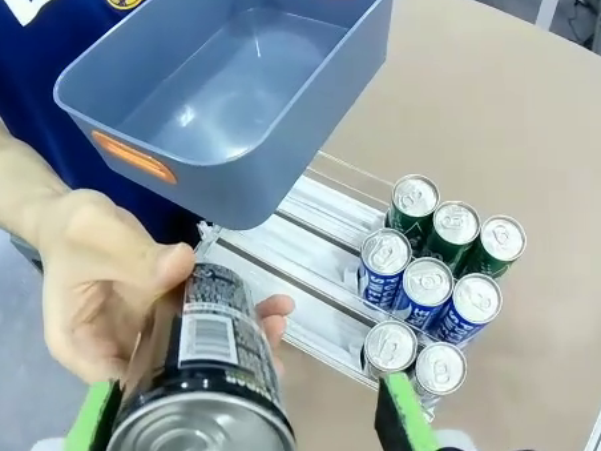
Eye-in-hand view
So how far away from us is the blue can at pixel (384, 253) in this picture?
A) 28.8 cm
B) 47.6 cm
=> B
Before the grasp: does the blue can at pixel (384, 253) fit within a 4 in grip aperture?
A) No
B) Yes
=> B
